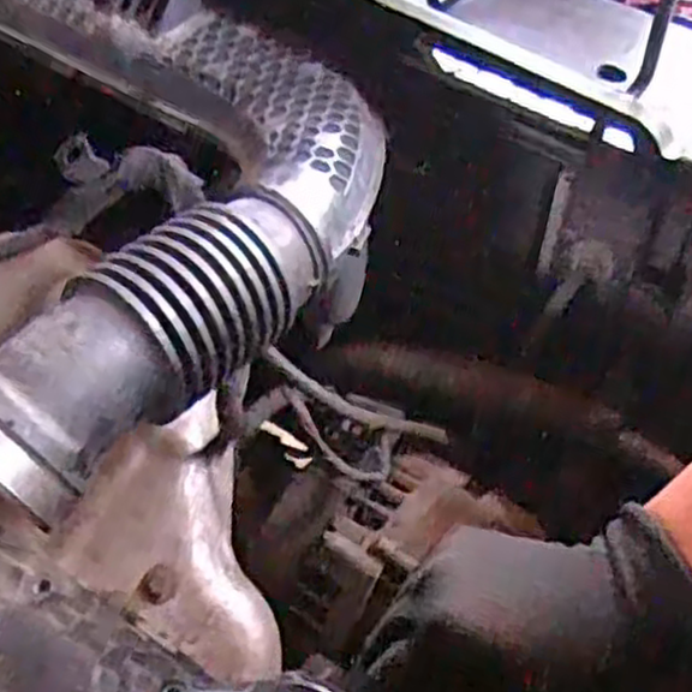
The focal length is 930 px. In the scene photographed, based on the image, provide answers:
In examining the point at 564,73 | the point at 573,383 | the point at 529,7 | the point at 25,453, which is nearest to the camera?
the point at 25,453

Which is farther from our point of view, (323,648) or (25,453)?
(323,648)

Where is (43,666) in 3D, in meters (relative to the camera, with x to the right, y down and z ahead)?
(-0.125, 0.133, 0.403)

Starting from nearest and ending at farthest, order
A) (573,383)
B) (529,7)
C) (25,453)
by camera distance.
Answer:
(25,453), (529,7), (573,383)

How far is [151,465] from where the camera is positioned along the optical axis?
51.1cm

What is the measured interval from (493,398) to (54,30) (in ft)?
1.19

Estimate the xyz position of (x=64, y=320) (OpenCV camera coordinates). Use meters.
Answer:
(-0.110, -0.010, 0.375)

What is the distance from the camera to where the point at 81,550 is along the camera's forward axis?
1.624ft

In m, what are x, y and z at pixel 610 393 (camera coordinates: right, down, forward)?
(0.173, 0.031, 0.600)

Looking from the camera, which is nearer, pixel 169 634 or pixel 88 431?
pixel 88 431

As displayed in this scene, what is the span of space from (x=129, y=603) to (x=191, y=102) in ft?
0.90

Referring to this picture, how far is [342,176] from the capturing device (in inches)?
18.36

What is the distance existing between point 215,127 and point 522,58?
17.9 centimetres

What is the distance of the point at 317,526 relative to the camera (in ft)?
1.71

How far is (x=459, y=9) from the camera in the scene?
511mm

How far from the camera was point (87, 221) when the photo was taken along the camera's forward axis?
0.54 metres

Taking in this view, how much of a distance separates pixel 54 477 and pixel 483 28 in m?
0.31

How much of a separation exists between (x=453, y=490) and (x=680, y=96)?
0.25m

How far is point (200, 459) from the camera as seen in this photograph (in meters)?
0.50

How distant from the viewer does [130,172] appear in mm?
518

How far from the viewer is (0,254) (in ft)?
1.85

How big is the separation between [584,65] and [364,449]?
0.24 m

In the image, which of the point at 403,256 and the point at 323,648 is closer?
the point at 323,648
